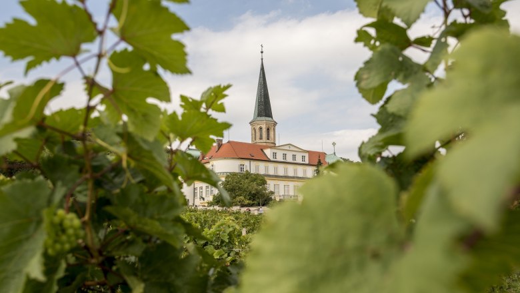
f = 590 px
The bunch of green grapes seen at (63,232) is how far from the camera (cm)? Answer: 125.9 centimetres
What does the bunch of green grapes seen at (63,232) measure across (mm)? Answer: 75 millimetres
